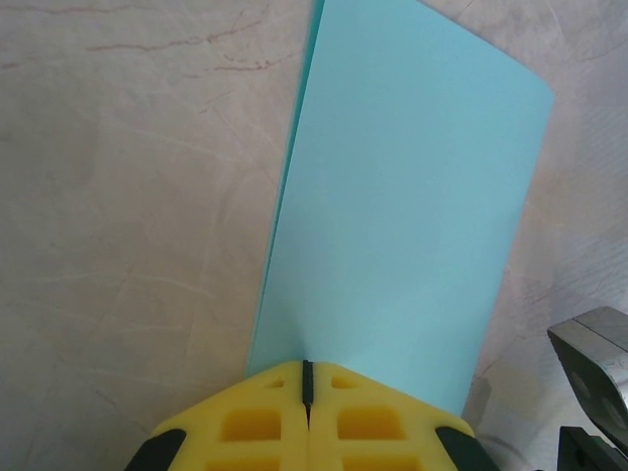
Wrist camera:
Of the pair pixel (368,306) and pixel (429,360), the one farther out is pixel (429,360).
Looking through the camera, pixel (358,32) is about 0.083 m away.
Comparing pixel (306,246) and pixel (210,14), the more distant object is pixel (306,246).
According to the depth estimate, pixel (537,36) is 0.127 m from the camera.
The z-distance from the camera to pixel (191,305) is 0.073 m.
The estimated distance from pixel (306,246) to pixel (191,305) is 0.027 m.
